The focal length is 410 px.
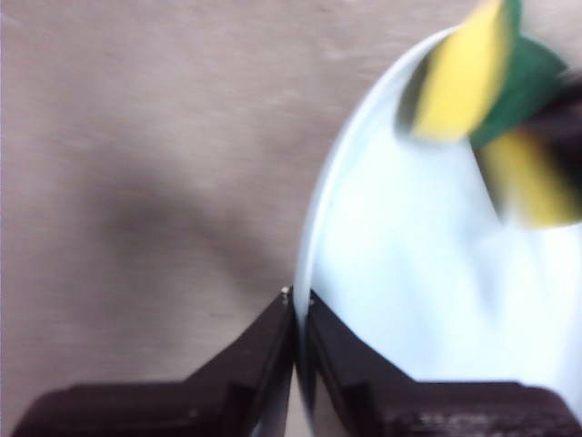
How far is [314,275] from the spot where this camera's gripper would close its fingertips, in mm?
17

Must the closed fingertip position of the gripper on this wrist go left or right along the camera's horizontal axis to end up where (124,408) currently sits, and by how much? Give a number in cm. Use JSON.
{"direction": "left", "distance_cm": 2.2}

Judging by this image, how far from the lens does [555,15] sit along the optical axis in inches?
21.69

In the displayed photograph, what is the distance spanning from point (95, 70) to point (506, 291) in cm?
36.2

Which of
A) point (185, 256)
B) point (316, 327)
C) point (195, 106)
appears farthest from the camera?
point (195, 106)

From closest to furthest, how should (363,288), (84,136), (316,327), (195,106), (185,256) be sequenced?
(316,327) < (363,288) < (185,256) < (84,136) < (195,106)

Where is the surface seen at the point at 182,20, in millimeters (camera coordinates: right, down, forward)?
(-114, -196, 408)

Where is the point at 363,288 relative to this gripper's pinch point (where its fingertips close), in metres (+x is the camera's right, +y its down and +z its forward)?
(0.025, 0.000, 0.026)

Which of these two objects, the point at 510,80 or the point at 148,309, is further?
the point at 148,309

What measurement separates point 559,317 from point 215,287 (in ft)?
0.70

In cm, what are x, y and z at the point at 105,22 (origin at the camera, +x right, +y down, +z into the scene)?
(-18.0, -18.4, 38.8)

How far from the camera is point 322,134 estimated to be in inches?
15.22

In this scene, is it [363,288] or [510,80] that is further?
[510,80]

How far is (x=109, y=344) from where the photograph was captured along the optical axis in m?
0.28

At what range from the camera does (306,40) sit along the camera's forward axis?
1.423ft

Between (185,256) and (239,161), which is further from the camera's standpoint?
(239,161)

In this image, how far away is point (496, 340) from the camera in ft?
0.62

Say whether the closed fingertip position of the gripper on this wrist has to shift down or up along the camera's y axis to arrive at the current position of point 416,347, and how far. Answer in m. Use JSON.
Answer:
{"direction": "down", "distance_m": 0.025}

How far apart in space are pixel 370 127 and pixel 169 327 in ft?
0.66

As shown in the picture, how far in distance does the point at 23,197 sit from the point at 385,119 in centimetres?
27.4

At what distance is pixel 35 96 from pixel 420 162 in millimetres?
324

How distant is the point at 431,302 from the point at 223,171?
0.22 meters

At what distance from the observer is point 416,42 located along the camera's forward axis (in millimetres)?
470

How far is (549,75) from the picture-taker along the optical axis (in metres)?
0.19

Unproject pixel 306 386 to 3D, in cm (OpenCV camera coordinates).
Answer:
(0.2, 4.5, 11.1)

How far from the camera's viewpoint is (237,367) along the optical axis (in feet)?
0.28

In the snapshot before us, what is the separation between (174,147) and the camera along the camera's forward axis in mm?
345
